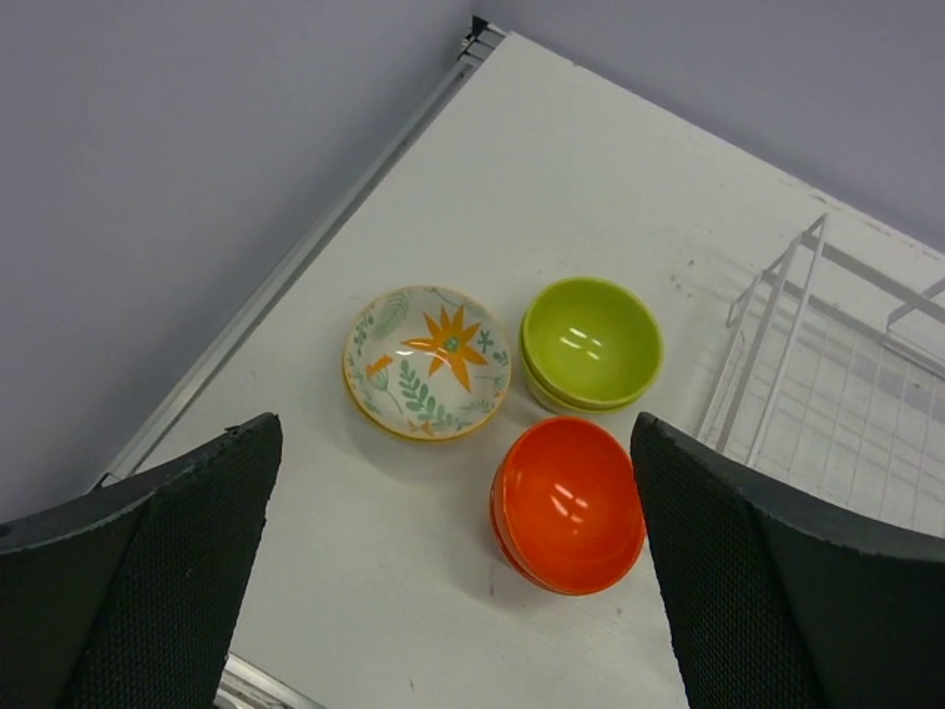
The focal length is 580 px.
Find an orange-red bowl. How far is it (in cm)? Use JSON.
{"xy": [566, 513], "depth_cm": 41.4}
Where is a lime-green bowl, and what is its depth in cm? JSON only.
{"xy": [592, 343], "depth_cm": 48.3}
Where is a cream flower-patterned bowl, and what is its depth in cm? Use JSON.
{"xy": [428, 361], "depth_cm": 46.2}
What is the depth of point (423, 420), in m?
0.437
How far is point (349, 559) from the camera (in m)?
0.405
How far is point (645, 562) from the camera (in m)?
0.442
